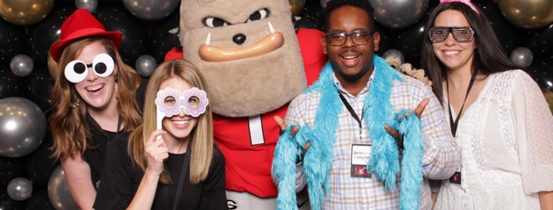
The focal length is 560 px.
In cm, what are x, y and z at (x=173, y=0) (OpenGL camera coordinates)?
(-52, 53, -283)

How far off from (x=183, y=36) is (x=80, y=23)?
42 centimetres

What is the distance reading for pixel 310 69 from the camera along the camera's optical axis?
2.33 meters

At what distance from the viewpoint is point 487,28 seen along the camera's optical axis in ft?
7.05

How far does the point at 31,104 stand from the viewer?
2.88 meters

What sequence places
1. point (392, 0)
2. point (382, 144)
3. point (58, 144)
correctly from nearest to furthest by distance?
1. point (382, 144)
2. point (58, 144)
3. point (392, 0)

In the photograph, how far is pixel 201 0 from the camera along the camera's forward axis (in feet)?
7.35

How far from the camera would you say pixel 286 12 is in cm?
233

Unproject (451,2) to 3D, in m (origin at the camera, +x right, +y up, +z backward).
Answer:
(0.68, 0.40, -2.18)

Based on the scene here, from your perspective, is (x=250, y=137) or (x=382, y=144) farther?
(x=250, y=137)

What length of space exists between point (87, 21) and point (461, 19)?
149 centimetres

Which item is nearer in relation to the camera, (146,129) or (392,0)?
(146,129)

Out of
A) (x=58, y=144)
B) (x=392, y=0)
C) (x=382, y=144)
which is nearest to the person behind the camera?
(x=382, y=144)

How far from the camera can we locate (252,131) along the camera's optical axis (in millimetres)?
2289

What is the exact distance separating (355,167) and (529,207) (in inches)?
26.3

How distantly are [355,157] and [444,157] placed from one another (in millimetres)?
299

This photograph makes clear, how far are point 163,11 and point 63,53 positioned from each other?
73 centimetres

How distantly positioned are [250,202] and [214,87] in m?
0.54

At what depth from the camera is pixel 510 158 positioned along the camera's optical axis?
6.70 feet

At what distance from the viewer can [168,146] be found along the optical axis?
1997 millimetres

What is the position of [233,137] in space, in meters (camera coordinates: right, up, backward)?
(-0.18, -0.13, -2.31)

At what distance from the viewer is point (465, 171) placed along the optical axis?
2086mm
